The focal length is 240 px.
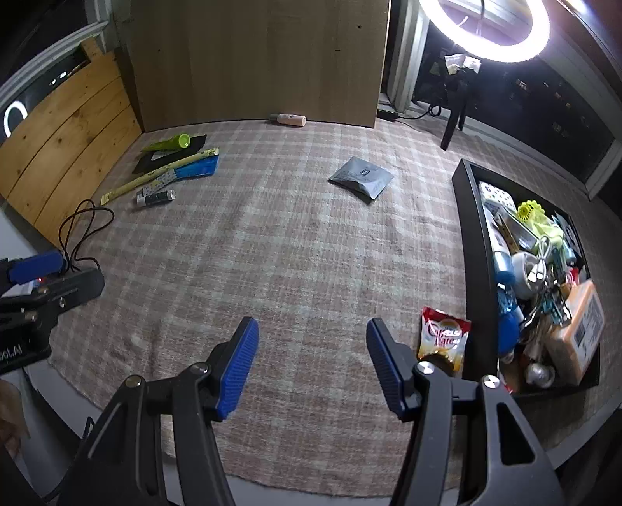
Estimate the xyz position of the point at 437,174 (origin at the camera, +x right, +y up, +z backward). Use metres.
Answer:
(0.209, 0.140, -0.342)

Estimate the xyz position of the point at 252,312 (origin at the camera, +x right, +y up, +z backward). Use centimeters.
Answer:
(-5.9, -5.4, -23.4)

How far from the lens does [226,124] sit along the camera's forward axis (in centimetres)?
41.1

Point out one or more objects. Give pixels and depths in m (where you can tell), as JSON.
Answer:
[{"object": "grey pouch", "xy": [361, 180], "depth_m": 0.312}, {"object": "black tray", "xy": [472, 249], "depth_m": 0.251}, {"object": "ring light", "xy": [482, 27]}, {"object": "red snack packet", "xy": [443, 343], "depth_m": 0.209}]

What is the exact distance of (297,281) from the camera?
251 mm

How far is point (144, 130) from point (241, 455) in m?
0.677

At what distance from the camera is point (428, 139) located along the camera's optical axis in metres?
0.396

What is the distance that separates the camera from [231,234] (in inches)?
10.99

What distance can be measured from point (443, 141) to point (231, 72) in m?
0.434

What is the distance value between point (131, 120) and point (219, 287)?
1.722ft

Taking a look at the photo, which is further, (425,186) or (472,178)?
(425,186)

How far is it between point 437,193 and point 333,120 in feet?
0.779

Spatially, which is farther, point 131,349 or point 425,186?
point 425,186

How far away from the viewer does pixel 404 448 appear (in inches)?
6.51

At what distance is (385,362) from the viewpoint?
83mm

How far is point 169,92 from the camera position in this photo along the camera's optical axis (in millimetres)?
359

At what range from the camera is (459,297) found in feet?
0.792

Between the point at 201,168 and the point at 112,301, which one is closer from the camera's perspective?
the point at 112,301
